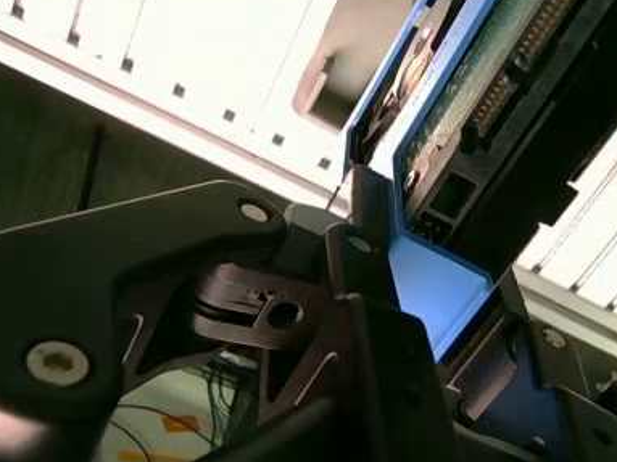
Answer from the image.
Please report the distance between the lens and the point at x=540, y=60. Approximately 116 mm
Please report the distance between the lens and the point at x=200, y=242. Approximately 100 mm
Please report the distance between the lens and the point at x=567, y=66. Approximately 114 mm
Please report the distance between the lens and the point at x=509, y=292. Approximately 137 mm
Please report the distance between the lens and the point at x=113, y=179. Approximately 1448 mm
